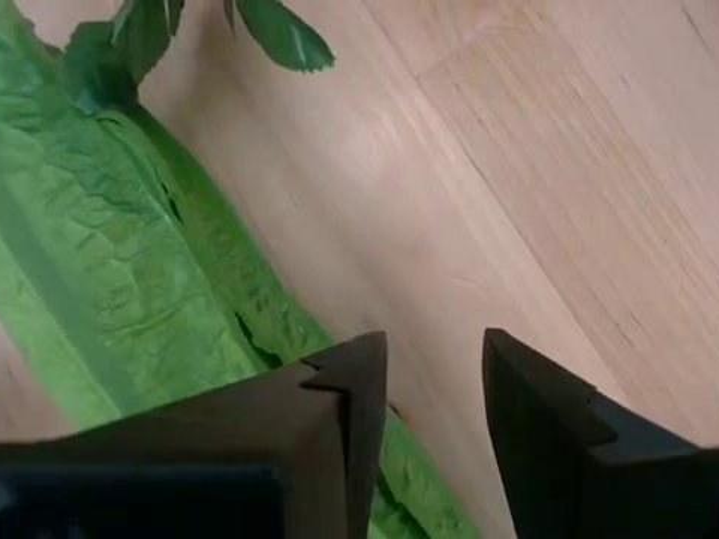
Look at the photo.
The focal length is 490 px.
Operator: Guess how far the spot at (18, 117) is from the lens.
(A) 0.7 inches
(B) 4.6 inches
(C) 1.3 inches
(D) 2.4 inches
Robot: (B) 4.6 inches
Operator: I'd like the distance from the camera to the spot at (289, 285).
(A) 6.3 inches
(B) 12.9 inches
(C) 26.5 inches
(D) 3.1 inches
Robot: (A) 6.3 inches
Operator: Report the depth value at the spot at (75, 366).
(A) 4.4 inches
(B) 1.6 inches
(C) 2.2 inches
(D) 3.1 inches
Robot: (A) 4.4 inches
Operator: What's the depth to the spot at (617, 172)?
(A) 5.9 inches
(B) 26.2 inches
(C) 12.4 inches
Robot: (A) 5.9 inches
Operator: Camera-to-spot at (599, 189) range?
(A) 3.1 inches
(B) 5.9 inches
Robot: (B) 5.9 inches
